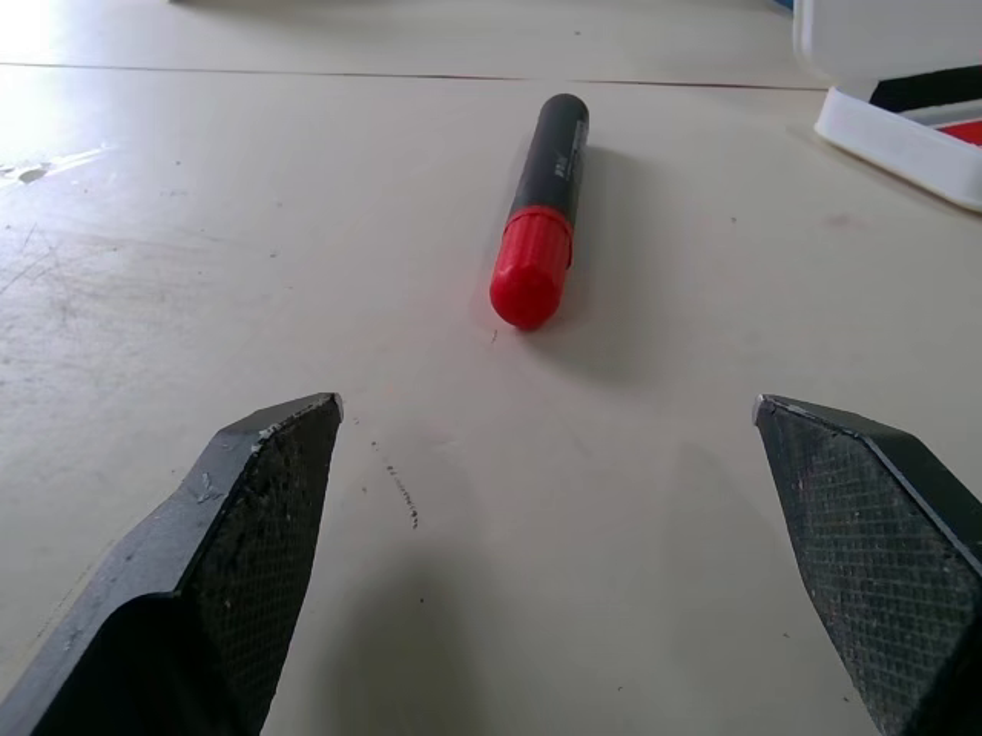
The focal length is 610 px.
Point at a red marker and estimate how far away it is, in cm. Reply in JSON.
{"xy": [537, 244], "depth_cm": 14.6}
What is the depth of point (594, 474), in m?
0.118
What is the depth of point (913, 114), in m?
0.246
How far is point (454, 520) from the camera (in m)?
0.110
